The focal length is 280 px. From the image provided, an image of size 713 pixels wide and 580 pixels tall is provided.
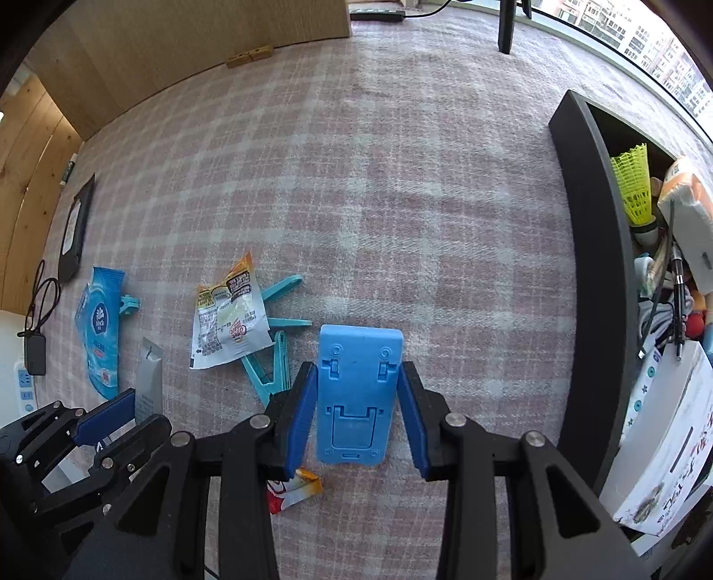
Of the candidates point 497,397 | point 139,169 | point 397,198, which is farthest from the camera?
point 139,169

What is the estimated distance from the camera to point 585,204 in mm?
187

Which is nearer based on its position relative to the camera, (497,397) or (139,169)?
(497,397)

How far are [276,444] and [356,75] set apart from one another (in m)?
0.387

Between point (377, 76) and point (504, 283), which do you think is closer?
point (504, 283)

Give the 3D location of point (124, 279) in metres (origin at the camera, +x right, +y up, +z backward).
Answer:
(-0.318, 0.025, -0.275)

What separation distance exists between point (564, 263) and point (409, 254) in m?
0.158

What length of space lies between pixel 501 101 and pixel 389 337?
1.083ft

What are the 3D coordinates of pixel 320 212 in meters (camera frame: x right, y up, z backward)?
(-0.034, 0.080, -0.247)

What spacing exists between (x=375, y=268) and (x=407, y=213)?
2.34 inches

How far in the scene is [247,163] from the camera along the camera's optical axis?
268 mm

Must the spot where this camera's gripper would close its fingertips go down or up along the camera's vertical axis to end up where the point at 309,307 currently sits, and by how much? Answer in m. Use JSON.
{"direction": "up", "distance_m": 0.028}

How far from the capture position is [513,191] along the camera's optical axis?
0.745ft

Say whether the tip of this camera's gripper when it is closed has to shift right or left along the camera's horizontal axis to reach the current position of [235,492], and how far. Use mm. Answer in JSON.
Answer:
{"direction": "left", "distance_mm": 31}

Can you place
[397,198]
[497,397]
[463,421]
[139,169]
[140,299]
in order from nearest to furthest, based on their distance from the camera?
[463,421] → [497,397] → [397,198] → [140,299] → [139,169]

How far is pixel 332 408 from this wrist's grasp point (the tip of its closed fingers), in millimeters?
26

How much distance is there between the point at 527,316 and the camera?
0.211 metres

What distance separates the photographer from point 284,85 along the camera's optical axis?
282 mm

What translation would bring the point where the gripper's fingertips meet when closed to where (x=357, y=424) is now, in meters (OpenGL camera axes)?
(-0.001, -0.030, -0.005)

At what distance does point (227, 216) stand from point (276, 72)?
0.247 metres

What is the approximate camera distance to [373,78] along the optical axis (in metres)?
0.267

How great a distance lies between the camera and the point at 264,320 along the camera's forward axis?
0.225m

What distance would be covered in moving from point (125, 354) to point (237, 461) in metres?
0.339

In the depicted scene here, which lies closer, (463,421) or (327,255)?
(463,421)

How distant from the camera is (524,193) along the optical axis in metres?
0.225

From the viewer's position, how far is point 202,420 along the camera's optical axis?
0.236 m

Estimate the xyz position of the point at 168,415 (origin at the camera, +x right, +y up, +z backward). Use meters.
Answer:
(-0.218, -0.136, -0.242)
